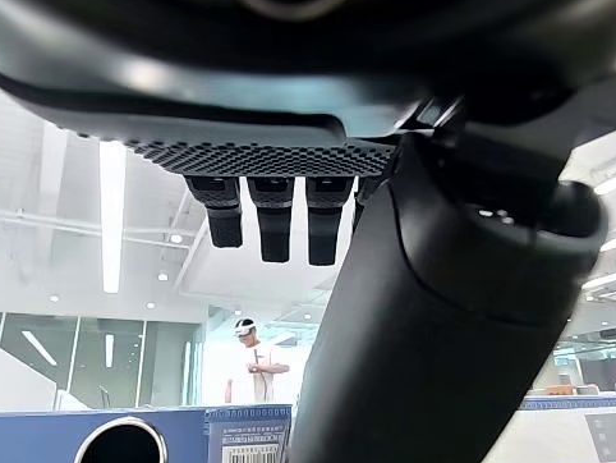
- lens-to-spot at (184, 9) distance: 50 millimetres
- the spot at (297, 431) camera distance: 89 millimetres
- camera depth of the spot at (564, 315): 62 millimetres
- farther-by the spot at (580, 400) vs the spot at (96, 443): 56 millimetres
